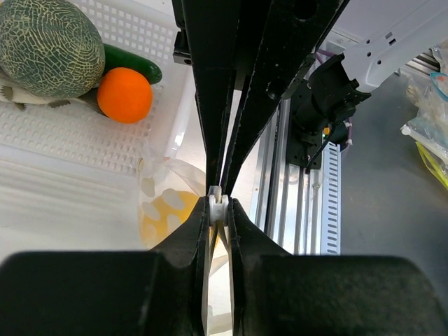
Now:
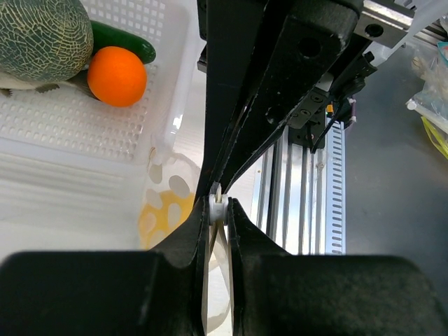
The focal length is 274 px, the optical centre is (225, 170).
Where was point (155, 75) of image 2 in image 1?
[161, 96]
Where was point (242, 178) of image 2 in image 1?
[240, 195]
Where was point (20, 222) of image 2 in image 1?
[24, 229]
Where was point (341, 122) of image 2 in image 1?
[338, 145]
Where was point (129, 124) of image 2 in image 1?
[133, 139]
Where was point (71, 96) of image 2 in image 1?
[80, 111]
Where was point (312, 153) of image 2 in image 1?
[307, 174]
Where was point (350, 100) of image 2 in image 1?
[346, 124]
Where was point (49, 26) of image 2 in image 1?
[66, 48]
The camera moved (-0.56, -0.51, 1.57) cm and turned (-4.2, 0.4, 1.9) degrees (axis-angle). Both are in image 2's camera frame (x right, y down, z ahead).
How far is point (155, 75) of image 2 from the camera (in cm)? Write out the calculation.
In image 1: (161, 96)
Lens distortion: small
Without the rotation = (161, 96) rotated by (4.2, -0.4, -1.9) degrees = (155, 76)
Parallax in y = 76 − 75 = 1 px, too small to triangulate
Depth ≈ 42.2 cm
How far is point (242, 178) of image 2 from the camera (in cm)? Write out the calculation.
In image 1: (240, 195)
Lens distortion: small
Without the rotation = (240, 195) rotated by (4.2, -0.4, -1.9) degrees = (239, 174)
Parallax in y = 174 − 178 = -4 px, too small to triangulate
Depth ≈ 43.3 cm
